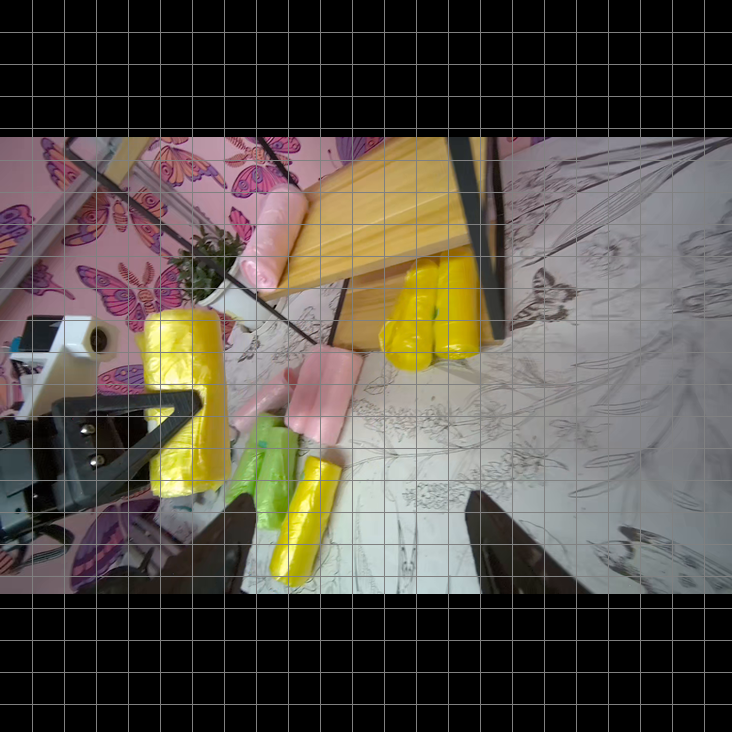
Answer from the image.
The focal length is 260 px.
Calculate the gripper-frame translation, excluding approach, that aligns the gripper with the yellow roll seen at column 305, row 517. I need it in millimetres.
left by 70 mm, down by 224 mm
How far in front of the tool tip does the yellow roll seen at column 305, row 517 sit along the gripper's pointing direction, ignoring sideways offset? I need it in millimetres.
~147 mm
